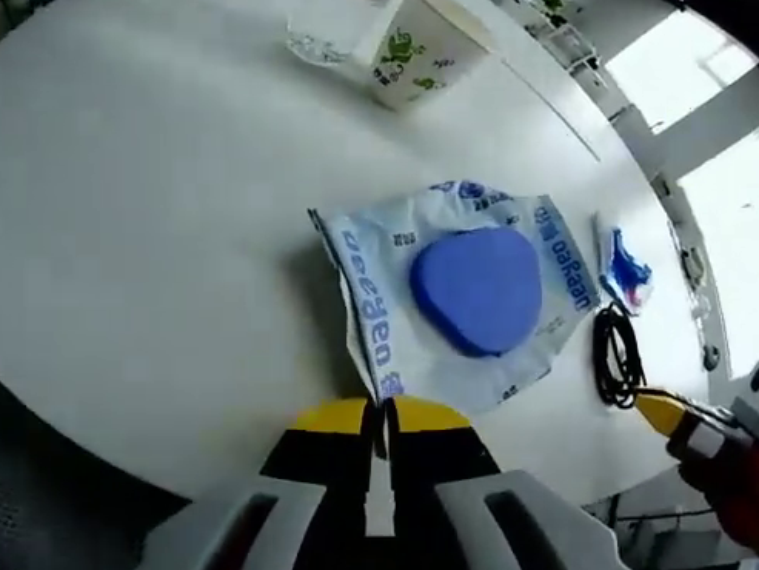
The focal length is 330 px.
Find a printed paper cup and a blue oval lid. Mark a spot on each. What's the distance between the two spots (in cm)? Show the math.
Printed paper cup: at (425, 50), depth ≈ 16.3 cm
Blue oval lid: at (478, 291), depth ≈ 16.2 cm
Gap in the image plane ≈ 14.1 cm
Depth gap = 16.3 - 16.2 = 0.1 cm
Straight-line distance = sqrt(gap in the image plane^2 + depth gap^2) = sqrt(14.1^2 + 0.1^2) = 14.1 cm
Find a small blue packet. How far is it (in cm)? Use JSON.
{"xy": [625, 265], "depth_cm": 31.5}
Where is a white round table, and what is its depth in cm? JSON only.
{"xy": [125, 197], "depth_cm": 10.4}
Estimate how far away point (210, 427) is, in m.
0.093
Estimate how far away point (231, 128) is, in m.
0.143
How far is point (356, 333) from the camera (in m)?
0.128
